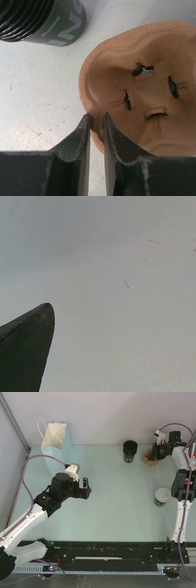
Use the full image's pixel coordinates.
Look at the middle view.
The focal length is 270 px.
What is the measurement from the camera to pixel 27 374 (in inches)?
4.71

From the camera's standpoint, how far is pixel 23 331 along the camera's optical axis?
0.380ft

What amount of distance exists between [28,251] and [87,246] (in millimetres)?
70

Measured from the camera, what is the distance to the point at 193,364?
33.8cm

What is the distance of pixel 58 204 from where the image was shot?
34.5 centimetres

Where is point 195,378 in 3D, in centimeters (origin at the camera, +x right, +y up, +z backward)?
(12.2, -10.6, -33.6)

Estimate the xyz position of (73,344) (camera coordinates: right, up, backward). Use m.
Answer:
(-0.027, -0.058, -0.331)

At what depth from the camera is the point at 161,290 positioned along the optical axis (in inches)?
13.52

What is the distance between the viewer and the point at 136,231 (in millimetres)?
349

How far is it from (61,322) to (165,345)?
0.425ft

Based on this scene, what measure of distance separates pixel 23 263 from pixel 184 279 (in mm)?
200

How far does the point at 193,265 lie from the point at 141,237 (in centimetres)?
7.9

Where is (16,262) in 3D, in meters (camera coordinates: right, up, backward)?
(-0.094, 0.037, -0.335)

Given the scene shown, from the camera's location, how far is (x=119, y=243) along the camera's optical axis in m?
0.346

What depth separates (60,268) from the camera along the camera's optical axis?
13.30 inches

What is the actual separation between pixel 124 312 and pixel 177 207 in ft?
0.526

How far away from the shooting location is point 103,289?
339 millimetres

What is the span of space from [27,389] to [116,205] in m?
0.281
